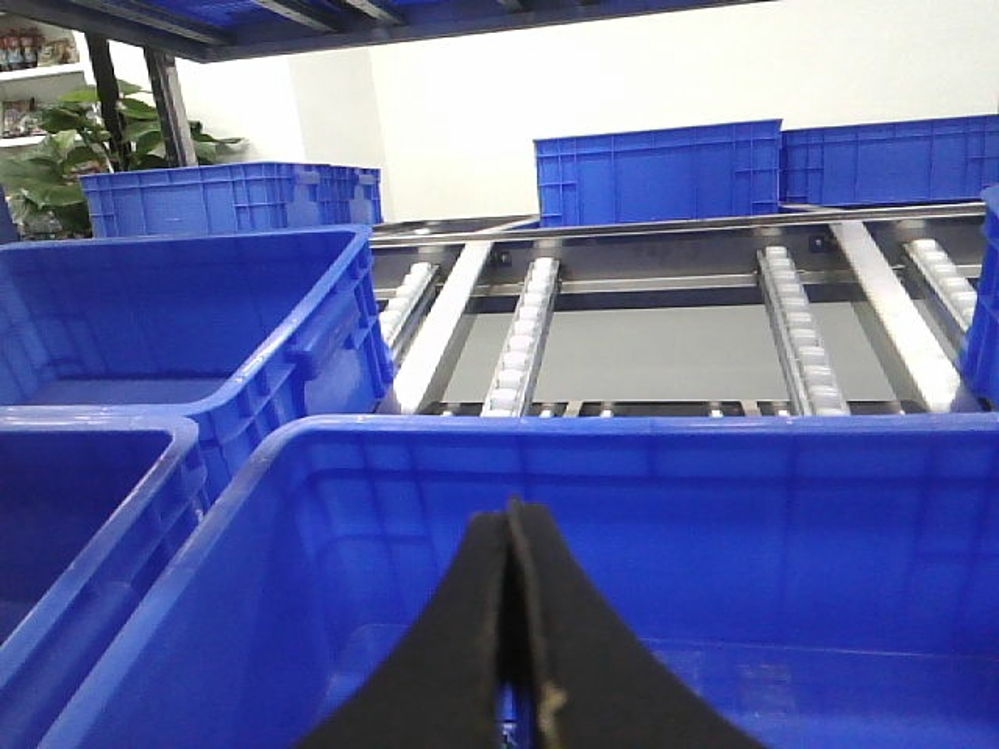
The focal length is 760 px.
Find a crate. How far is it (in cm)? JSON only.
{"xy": [258, 195], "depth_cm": 136.9}
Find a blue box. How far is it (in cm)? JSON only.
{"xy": [715, 170], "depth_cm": 120.1}
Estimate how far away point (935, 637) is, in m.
0.419
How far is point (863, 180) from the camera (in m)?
1.396
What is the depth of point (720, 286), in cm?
94.4
